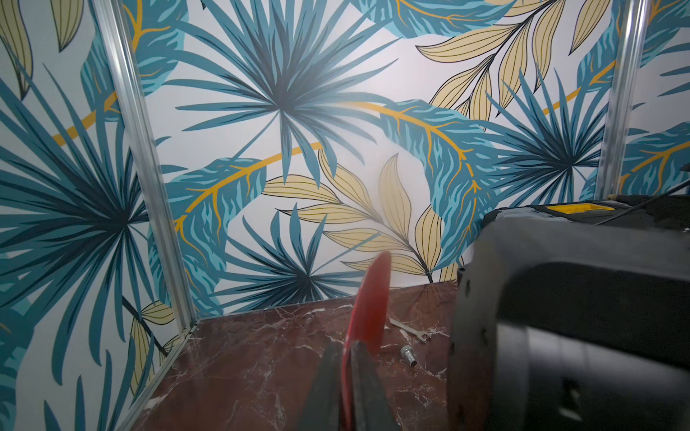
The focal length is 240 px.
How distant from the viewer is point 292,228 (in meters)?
0.626

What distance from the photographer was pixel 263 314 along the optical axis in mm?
603

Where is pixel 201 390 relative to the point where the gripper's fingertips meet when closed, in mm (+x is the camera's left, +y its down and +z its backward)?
(246, 232, -318)

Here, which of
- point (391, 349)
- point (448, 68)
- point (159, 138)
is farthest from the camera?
point (448, 68)

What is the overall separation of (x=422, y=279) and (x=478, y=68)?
55.3 centimetres

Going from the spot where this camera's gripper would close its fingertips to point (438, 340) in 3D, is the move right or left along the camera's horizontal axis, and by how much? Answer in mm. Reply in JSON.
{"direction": "right", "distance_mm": 187}

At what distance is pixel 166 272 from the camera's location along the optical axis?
1.883 ft

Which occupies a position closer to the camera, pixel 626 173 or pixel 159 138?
pixel 159 138

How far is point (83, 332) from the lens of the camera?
1.225 ft

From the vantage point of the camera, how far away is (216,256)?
0.613 meters

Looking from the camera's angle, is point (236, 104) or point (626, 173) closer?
point (236, 104)

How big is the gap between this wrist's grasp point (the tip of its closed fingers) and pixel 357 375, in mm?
22

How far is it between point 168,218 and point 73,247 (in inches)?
7.90

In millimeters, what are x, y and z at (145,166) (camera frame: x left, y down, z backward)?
(434, -98, -526)

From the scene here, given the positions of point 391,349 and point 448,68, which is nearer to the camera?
point 391,349

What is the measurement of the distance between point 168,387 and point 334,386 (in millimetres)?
527

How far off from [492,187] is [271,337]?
2.235ft

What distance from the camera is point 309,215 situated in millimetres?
626

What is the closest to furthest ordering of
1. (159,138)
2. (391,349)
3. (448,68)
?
(391,349)
(159,138)
(448,68)

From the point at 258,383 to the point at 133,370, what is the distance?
257mm

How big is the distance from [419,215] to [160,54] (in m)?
0.699

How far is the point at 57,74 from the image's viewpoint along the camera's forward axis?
370mm

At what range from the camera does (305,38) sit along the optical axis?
549 millimetres

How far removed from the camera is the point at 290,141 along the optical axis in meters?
0.586

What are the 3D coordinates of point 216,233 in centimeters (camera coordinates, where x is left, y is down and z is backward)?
(32.0, 4.4, -60.2)

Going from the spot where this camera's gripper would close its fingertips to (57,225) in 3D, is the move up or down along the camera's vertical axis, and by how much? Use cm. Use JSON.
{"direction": "up", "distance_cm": 3.5}

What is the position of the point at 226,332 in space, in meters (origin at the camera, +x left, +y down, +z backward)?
(0.269, 0.251, -0.548)
